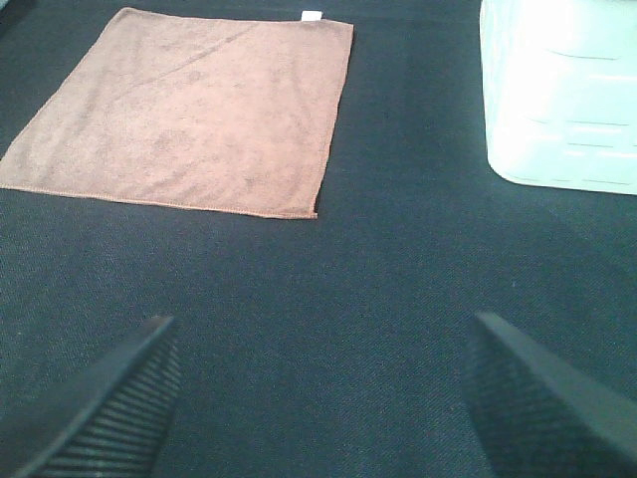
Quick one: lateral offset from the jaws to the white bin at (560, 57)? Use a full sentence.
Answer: To be in line with the white bin at (560, 57), the fingertips should slide 18.0cm to the right.
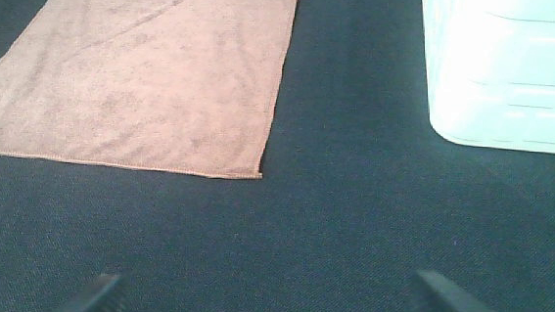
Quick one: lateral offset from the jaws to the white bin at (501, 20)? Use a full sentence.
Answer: To be in line with the white bin at (501, 20), the fingertips should slide 18.0cm to the right.
